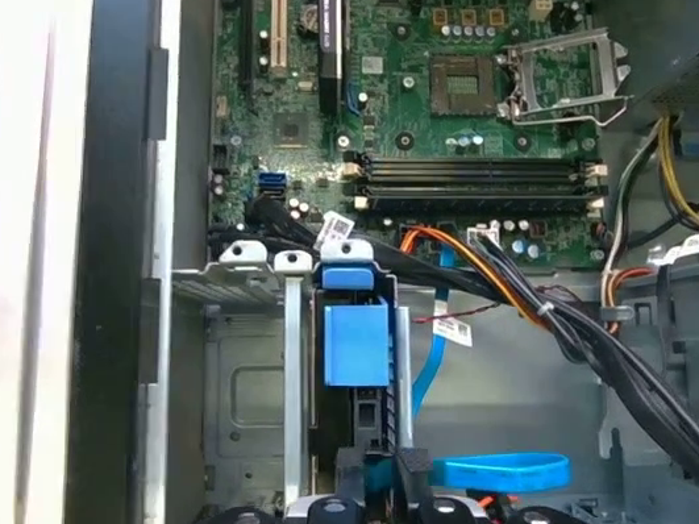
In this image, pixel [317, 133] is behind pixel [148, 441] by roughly 174 millimetres.
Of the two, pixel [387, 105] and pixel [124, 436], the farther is pixel [387, 105].
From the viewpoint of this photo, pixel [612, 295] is 299 millimetres away.
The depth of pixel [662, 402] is 223 millimetres.
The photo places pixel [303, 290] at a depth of 177 millimetres.
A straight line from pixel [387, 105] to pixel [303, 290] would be 194 millimetres long.
